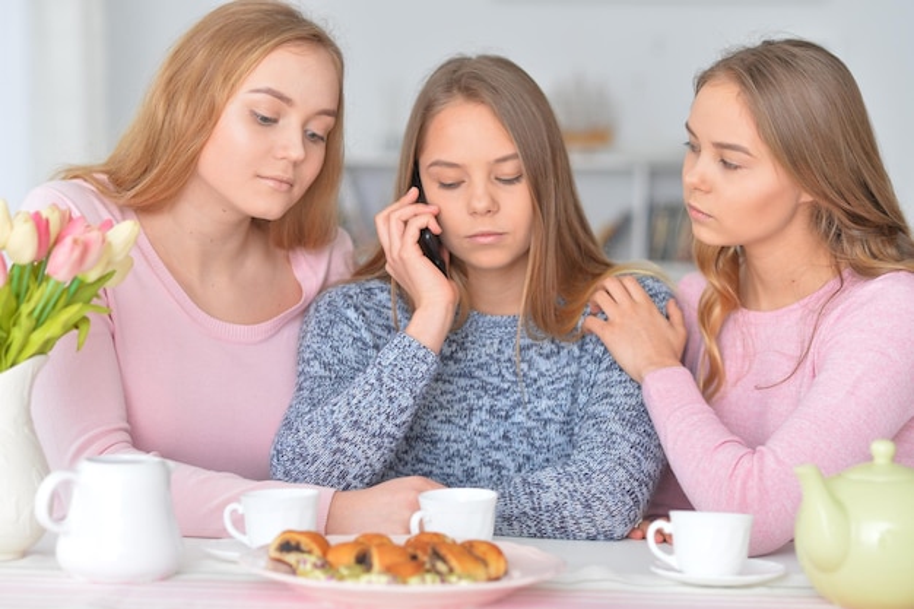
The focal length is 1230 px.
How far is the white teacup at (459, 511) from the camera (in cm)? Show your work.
Edge pixels: (410, 518), (494, 526)
Physical size: about 8.7 cm
Size in the image = sqrt((494 - 410)^2 + (526 - 518)^2) = 84 px
Distance from the camera = focal length * physical size / size in the image = 1230 * 8.7 / 84 = 127.4 cm
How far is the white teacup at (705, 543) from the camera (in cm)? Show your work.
Edge pixels: (646, 538), (749, 544)
Physical size: about 10.3 cm
Size in the image = sqrt((749 - 646)^2 + (544 - 538)^2) = 103 px
Distance from the camera = focal length * physical size / size in the image = 1230 * 10.3 / 103 = 123.0 cm
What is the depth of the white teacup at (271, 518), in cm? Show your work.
Edge pixels: (223, 524), (319, 495)
Physical size: about 10.4 cm
Size in the image = sqrt((319 - 223)^2 + (524 - 495)^2) = 100 px
Distance from the camera = focal length * physical size / size in the image = 1230 * 10.4 / 100 = 127.9 cm
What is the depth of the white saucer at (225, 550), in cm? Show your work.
Edge pixels: (202, 543), (243, 554)
Physical size: about 4.6 cm
Size in the image = sqrt((243 - 202)^2 + (554 - 543)^2) = 42 px
Distance from the camera = focal length * physical size / size in the image = 1230 * 4.6 / 42 = 134.7 cm
